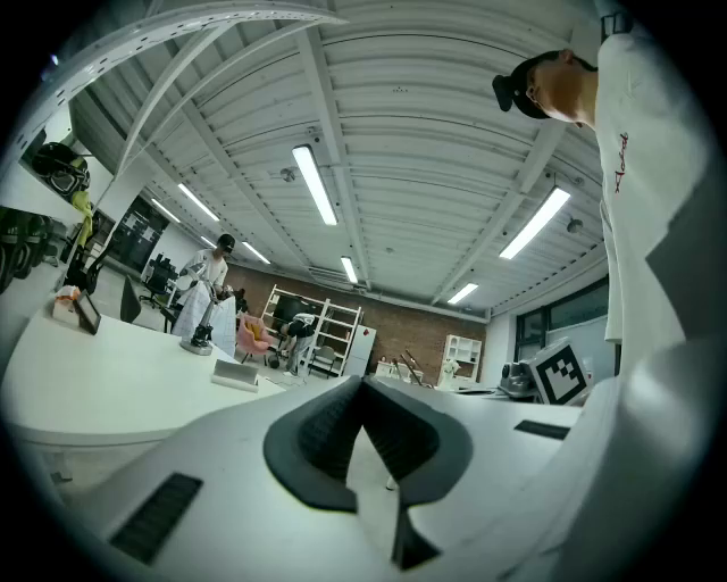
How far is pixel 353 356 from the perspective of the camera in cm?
428.6

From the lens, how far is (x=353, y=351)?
432.5 cm

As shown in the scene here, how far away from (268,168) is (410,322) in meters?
4.687

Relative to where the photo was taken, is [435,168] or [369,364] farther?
[369,364]

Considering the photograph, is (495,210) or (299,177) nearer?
(495,210)

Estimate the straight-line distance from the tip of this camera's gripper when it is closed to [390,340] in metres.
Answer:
4.720

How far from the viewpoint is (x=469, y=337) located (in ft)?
14.519

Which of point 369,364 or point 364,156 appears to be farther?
point 369,364

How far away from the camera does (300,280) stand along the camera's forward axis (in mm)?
5183

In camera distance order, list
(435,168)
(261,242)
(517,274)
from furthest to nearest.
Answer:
(261,242), (517,274), (435,168)

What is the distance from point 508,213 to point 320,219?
2884 millimetres

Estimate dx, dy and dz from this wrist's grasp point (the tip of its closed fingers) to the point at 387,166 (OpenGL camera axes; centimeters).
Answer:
(25.5, 130.0, -139.3)

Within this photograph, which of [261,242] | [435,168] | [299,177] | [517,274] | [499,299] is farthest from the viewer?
[261,242]

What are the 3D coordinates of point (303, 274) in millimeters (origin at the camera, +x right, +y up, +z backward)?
(-1807, 467, -5154)

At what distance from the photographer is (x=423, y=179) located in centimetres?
171.5

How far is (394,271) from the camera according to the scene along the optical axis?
4.037 meters

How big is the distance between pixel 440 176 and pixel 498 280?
2639 mm

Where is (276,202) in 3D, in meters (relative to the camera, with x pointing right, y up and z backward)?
(-1.588, 1.616, -2.796)

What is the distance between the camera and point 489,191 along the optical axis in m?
1.532

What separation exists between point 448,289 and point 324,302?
3313mm

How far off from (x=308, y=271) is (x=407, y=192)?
3.700 meters

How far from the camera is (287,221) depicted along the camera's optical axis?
3283 mm

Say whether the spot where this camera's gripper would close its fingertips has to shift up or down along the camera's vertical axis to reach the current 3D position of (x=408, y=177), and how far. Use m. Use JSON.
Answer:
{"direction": "up", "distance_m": 1.367}

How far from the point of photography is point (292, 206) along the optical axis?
2.807m

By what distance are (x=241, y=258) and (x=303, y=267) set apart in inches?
95.98

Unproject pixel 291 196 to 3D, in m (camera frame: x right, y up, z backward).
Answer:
(-1.185, 1.573, -2.549)

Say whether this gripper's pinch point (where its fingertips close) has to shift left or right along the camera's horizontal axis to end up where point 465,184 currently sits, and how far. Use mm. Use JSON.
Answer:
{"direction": "right", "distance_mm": 1159}
